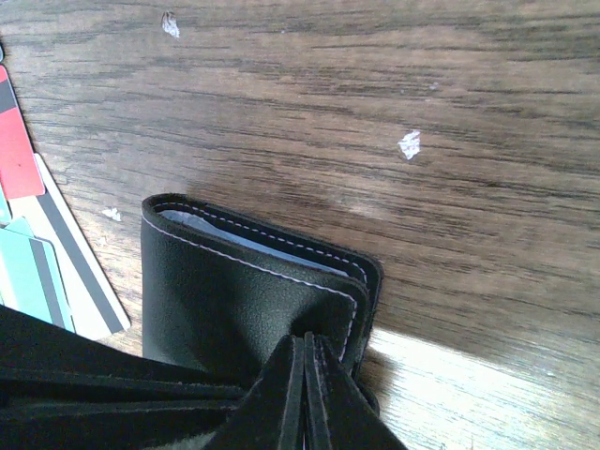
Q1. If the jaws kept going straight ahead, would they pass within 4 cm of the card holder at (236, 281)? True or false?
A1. true

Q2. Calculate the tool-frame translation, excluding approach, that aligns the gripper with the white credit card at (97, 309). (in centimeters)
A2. 9.6 cm to the left and 3.6 cm down

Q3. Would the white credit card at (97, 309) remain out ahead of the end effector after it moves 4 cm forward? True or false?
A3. true

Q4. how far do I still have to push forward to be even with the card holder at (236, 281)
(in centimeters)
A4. 0.9 cm

